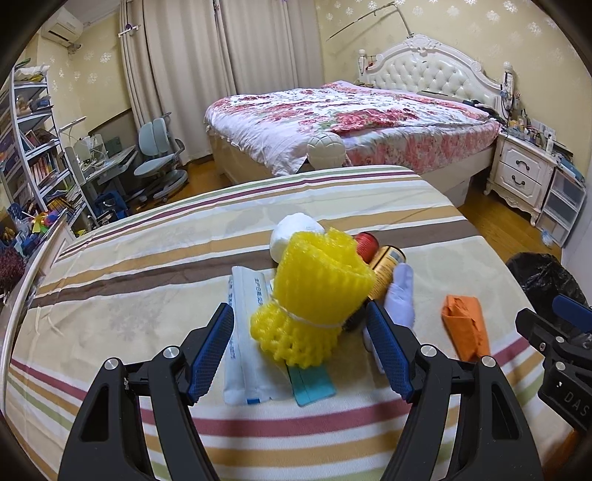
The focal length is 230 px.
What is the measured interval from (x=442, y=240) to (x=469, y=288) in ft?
0.202

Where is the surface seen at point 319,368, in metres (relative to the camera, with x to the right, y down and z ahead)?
(0.012, 0.072, 0.124)

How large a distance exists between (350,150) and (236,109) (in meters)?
1.080

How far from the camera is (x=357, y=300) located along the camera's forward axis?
10.7cm

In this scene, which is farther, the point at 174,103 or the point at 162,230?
the point at 174,103

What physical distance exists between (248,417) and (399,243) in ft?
0.616

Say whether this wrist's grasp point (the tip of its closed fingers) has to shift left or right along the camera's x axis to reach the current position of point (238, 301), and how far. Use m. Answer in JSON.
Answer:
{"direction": "left", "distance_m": 0.039}

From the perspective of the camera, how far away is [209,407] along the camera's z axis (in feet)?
0.359

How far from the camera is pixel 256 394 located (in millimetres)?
115

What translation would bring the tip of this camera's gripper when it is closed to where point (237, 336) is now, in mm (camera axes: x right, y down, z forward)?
(-38, 20, 0)

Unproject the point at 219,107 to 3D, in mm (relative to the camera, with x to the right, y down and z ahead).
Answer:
(-596, -1065, 1388)

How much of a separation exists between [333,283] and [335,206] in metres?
0.170

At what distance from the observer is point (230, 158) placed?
145.9 centimetres

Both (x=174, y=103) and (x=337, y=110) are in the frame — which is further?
(x=174, y=103)

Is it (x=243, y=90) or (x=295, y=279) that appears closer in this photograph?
(x=295, y=279)

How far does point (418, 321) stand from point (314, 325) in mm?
83

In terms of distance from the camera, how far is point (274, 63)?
2081mm

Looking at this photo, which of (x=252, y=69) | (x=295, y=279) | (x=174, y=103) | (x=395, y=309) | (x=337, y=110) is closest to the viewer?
(x=295, y=279)

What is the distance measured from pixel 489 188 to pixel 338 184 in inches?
70.50

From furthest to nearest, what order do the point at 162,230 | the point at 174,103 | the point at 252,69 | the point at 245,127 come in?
the point at 252,69 → the point at 174,103 → the point at 245,127 → the point at 162,230

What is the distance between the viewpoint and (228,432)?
0.319 ft

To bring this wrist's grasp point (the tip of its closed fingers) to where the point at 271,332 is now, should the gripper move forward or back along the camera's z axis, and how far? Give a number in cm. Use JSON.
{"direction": "back", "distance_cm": 1.9}

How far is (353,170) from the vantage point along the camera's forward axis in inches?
13.02

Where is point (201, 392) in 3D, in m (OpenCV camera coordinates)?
(-0.035, 0.052, 0.065)

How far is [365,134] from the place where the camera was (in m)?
0.565

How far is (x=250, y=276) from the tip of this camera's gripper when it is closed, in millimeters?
46

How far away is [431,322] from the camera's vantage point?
5.37 inches
